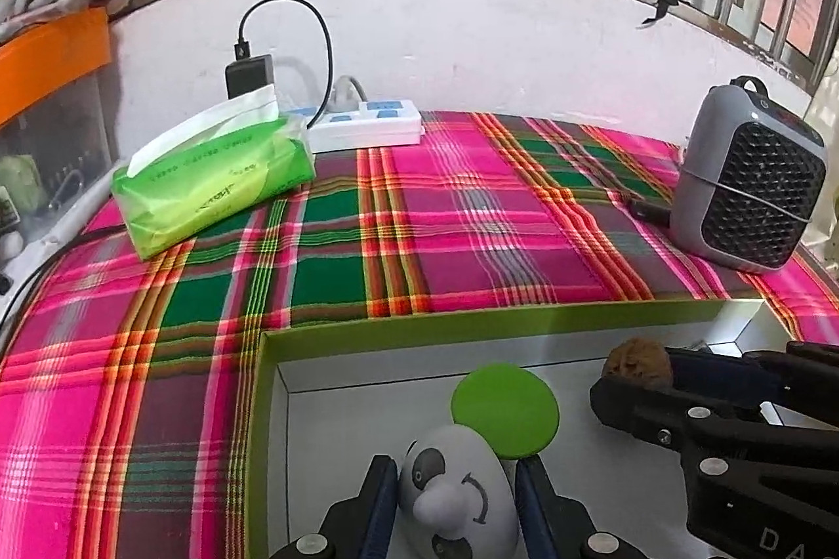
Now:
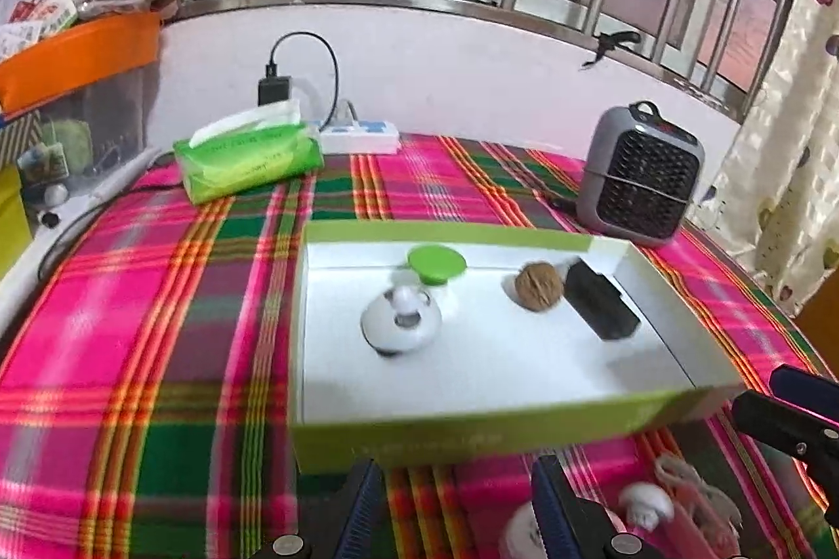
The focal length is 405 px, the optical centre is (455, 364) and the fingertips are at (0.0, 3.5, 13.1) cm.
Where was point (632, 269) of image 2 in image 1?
[756, 332]
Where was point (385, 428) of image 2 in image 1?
out of view
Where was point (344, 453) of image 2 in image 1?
out of view
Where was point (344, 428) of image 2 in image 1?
out of view
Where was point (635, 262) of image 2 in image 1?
[762, 324]
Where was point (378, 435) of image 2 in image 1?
out of view
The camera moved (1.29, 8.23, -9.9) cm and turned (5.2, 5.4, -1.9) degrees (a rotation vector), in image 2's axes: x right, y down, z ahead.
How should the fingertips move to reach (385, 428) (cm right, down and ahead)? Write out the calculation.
In image 1: out of view, so can't triangulate
Depth ≈ 13.7 cm
Right of the camera = (x - centre x) * depth / focal length = (385 - 455) * 13.7 / 405 = -2.4 cm
Down from the camera = (y - centre y) * depth / focal length = (428 - 364) * 13.7 / 405 = 2.2 cm
Offset = (right, down, depth) - fingertips = (-2.4, 2.2, 13.7) - (0.0, 3.5, 13.1) = (-2.4, -1.3, 0.6) cm
Between the fingers? maybe
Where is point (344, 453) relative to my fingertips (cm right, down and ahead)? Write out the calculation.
In image 1: out of view, so can't triangulate
Depth ≈ 14.4 cm
Right of the camera ≈ -4.1 cm
Down from the camera ≈ 3.3 cm
Offset = (right, down, depth) - fingertips = (-4.1, 3.3, 14.4) - (0.0, 3.5, 13.1) = (-4.1, -0.2, 1.3) cm
Between the fingers? maybe
